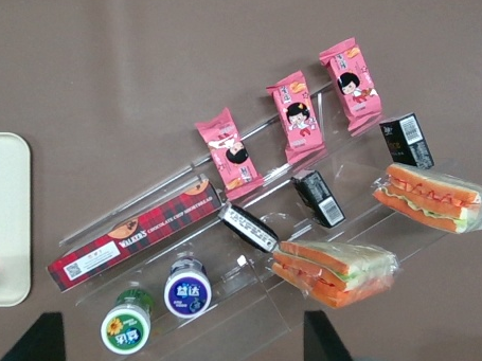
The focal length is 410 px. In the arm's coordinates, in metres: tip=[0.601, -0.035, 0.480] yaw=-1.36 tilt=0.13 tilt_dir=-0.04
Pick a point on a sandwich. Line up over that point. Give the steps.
Sandwich: at (449, 203)
Where the gripper would land: (198, 214)
Offset right in the image ≈ 0.254 m
Offset up in the image ≈ 0.018 m
Image right, in the arm's axes = (cos(yaw), sin(yaw)) = (cos(-1.36), sin(-1.36)) = (0.209, -0.978)
Image up, in the arm's axes = (-sin(yaw), cos(yaw)) = (0.978, 0.209)
Move = offset right * image right + offset up * image up = 0.254 * (0.209, -0.978) + 0.018 * (0.978, 0.209) = (0.071, -0.245) m
New position = tip + move = (0.601, -0.035) + (0.071, -0.245) = (0.672, -0.280) m
Length of the move = sqrt(0.071^2 + (-0.245)^2) = 0.255 m
Lined up to begin with (within 0.02 m)? 0.255 >= 0.02, so no
